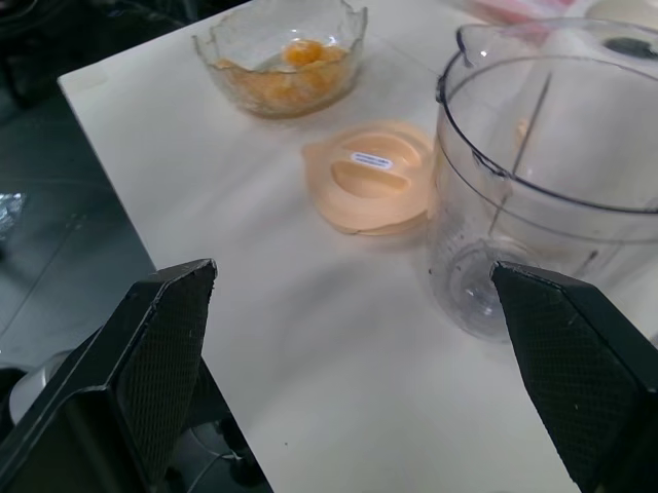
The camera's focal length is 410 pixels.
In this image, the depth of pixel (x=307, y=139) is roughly 43.8 centimetres.
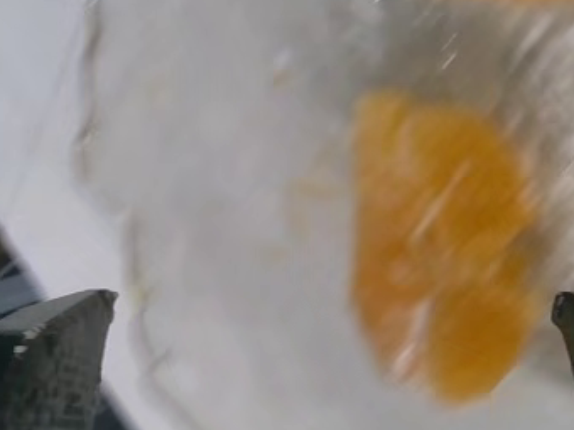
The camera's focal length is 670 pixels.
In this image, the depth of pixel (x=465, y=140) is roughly 13.3 centimetres.
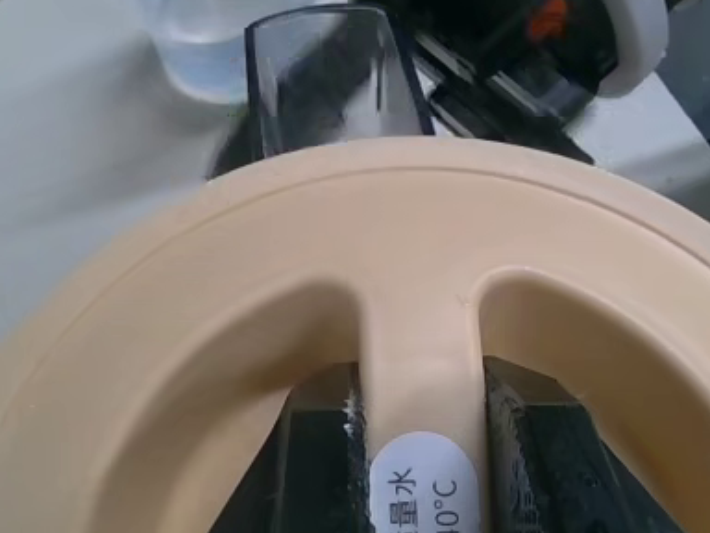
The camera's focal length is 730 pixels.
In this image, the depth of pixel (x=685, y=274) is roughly 10.2 centimetres.
